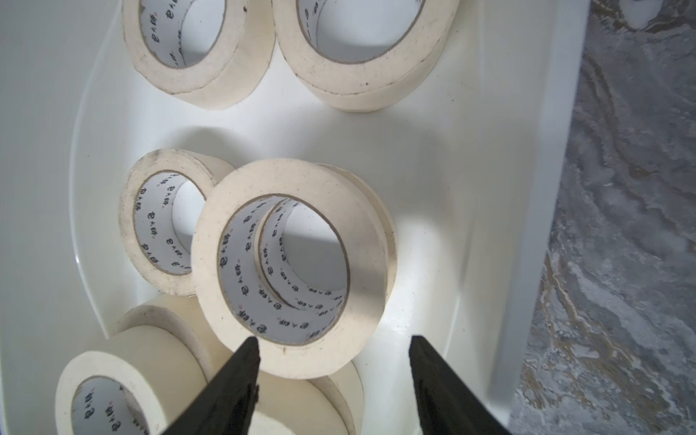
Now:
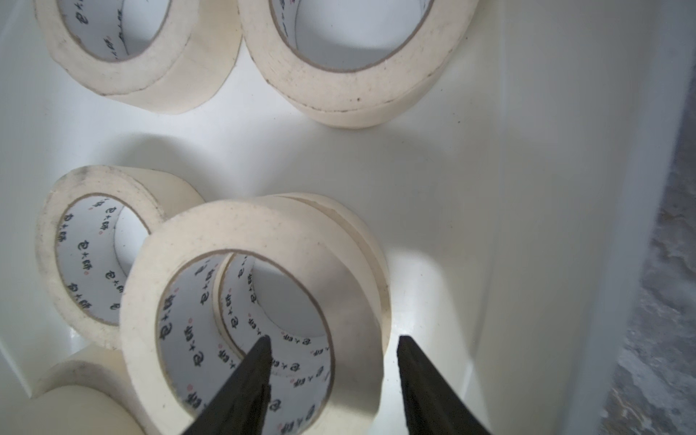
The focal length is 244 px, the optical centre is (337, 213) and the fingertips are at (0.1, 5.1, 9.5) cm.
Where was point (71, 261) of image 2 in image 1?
[143, 227]
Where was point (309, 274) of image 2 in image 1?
[330, 209]
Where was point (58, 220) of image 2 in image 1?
[136, 193]
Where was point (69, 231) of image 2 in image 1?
[142, 203]
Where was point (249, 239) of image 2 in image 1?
[286, 185]
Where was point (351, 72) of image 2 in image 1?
[361, 63]
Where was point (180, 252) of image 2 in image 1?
[236, 198]
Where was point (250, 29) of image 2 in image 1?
[283, 36]
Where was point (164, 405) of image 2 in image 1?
[222, 317]
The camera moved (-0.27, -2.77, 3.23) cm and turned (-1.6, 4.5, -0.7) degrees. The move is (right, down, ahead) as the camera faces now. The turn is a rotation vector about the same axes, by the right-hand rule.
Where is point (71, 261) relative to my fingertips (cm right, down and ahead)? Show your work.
In image 1: (143, 227)
Lens distortion: small
Without the rotation = (143, 227) rotated by (1.6, -4.5, 0.7) degrees = (110, 218)
Parallax in y = 218 - 261 = -43 px
Pixels from centre = 218 - 213 = 5 px
Depth = (focal length × move down - pixels from centre × move ahead) / parallax = (244 × (-2.77) - 5 × 3.23) / (-43) = (-675.88 - 16.15) / (-43) = -692.03 / (-43) = 16.1 cm
Right of the camera ≈ -17.6 cm
Down from the camera ≈ 3.0 cm
From the fingertips = (right, down, depth) - fingertips = (-17.6, 3.0, 16.1) - (0.1, 5.1, 9.5) = (-17.7, -2.1, 6.6) cm
Between the fingers? no
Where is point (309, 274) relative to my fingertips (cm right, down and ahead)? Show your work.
In image 1: (330, 209)
Lens distortion: small
Without the rotation = (330, 209) rotated by (1.6, -4.5, 0.7) degrees = (311, 202)
Parallax in y = 202 - 274 = -72 px
Pixels from centre = 202 - 213 = -11 px
Depth = (focal length × move down - pixels from centre × move ahead) / parallax = (244 × (-2.77) - (-11) × 3.23) / (-72) = (-675.88 - (-35.53)) / (-72) = -640.35 / (-72) = 8.9 cm
Right of the camera = (x - centre x) × depth / focal length = (309 - 337) × 8.9 / 244 = -1.0 cm
Down from the camera = (y - centre y) × depth / focal length = (274 - 213) × 8.9 / 244 = 2.2 cm
From the fingertips = (right, down, depth) - fingertips = (-1.0, 2.2, 8.9) - (0.1, 5.1, 9.5) = (-1.1, -2.9, -0.6) cm
Between the fingers? no
